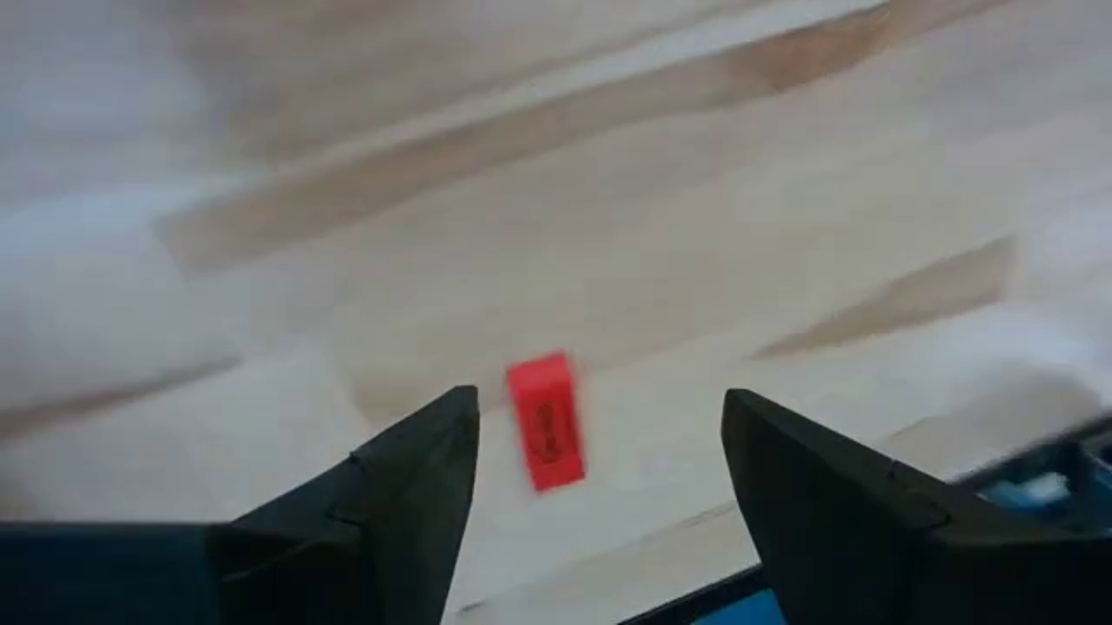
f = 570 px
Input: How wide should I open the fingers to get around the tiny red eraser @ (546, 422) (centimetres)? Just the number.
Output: 2.0
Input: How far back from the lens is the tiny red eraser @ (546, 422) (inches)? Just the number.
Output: 7.6
